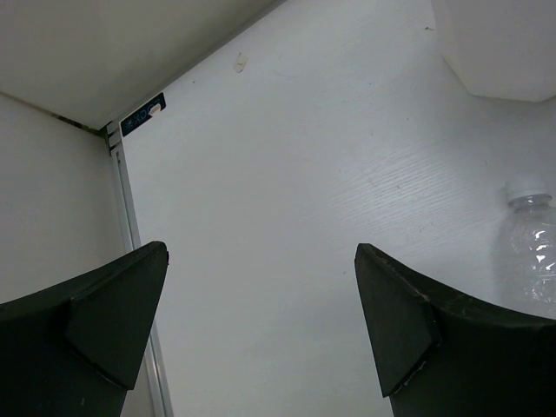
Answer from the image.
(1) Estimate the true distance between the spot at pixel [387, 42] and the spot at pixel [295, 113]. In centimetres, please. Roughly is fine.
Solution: 14 centimetres.
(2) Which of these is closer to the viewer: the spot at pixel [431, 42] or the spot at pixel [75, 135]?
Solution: The spot at pixel [431, 42].
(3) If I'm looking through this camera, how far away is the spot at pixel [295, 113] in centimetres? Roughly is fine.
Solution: 47 centimetres.
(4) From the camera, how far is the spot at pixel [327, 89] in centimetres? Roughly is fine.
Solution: 45 centimetres.
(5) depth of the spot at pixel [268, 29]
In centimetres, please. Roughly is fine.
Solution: 51 centimetres.
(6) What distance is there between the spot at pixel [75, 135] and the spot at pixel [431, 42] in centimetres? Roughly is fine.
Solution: 62 centimetres.
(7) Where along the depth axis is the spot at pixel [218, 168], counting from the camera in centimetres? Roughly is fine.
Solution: 51 centimetres.
